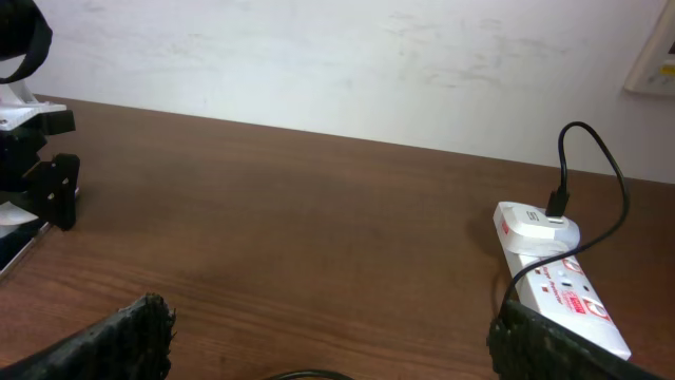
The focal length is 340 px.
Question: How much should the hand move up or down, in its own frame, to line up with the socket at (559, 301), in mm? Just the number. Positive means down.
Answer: +138

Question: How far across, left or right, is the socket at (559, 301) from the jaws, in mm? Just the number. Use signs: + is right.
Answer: +193

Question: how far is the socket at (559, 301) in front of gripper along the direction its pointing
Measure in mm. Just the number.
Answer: 155

